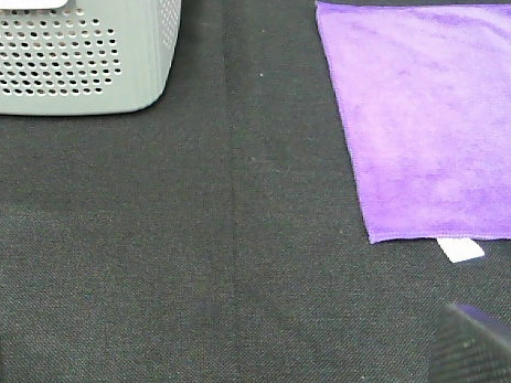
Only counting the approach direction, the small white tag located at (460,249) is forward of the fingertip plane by 0.283 m.
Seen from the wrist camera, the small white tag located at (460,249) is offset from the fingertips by 0.194 m right.
